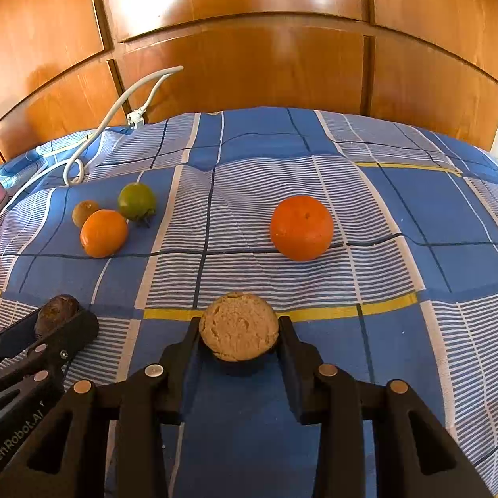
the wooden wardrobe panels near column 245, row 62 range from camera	26.6 centimeters.
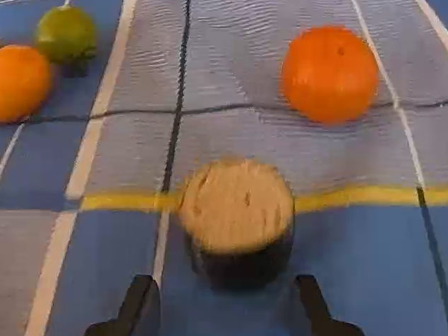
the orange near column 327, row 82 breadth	3.9 centimeters.
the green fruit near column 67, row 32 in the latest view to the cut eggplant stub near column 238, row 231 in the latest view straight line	13.9 centimeters.
